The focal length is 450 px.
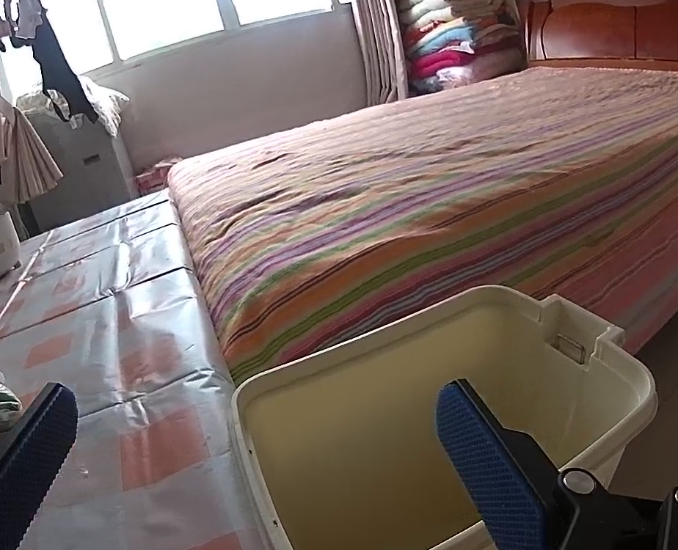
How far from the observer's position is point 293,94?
2.77 m

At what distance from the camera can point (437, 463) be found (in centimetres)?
32.5

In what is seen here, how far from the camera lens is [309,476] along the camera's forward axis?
0.950 ft

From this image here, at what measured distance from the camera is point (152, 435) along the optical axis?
9.94 inches

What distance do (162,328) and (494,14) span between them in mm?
2702

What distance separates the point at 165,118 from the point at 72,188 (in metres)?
0.82

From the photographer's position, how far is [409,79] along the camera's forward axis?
108.00 inches

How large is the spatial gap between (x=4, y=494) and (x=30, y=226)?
7.458 feet

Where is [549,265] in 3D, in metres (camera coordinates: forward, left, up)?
(0.523, -0.266, 0.010)

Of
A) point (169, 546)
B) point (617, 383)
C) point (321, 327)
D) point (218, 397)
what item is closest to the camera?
point (169, 546)

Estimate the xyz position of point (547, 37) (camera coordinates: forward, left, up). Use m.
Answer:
(1.994, -1.173, 1.230)

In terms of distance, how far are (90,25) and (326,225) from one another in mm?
2616

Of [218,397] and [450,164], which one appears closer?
[218,397]

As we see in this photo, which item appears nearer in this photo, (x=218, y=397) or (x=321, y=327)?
(x=218, y=397)

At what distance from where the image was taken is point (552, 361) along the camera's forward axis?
27.8 centimetres

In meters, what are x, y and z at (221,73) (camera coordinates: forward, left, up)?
(2.552, 0.697, 1.263)

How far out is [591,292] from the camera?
566 millimetres

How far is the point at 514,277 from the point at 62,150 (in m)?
2.10

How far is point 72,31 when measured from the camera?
2.10 metres

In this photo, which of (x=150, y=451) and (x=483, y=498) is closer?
(x=483, y=498)

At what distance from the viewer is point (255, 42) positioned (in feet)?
8.46

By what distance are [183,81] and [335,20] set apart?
44.08 inches

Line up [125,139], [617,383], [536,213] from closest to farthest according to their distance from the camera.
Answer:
[617,383]
[536,213]
[125,139]
